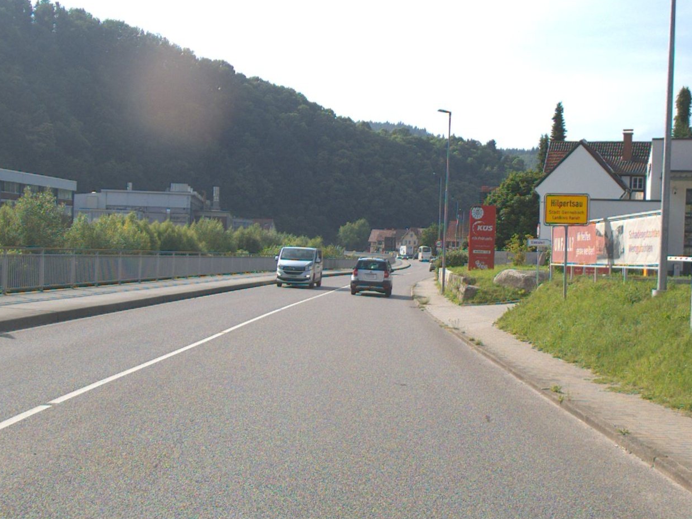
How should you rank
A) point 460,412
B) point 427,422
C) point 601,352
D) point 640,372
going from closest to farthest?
point 427,422 < point 460,412 < point 640,372 < point 601,352

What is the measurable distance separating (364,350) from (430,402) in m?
5.12

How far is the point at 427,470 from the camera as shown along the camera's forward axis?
251 inches

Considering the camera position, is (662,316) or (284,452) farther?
(662,316)

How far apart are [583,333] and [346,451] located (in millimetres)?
8762

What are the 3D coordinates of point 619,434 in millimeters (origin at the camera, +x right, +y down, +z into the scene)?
(2429, 1486, 8060)

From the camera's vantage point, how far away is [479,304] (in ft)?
97.1

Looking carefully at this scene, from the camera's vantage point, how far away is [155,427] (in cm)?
758

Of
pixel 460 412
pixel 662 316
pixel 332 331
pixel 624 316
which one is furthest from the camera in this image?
pixel 332 331

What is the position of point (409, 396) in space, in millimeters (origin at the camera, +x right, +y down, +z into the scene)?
(690, 1429, 9902)

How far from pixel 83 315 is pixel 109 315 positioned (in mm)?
584

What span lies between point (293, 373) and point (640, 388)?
4.16 m

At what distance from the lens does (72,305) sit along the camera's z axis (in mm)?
20207

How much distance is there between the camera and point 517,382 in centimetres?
1142

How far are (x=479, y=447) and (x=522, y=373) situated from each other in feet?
17.6

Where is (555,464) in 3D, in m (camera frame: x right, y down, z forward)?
(1.56, 1.46, 6.74)

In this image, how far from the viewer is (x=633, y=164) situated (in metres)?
70.4

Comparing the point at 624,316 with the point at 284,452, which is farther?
the point at 624,316

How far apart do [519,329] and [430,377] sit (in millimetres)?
7518

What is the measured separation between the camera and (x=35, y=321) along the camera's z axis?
1752cm

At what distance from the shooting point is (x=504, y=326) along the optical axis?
1999 centimetres

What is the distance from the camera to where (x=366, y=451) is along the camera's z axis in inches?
274

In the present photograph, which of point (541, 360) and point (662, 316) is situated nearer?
point (662, 316)
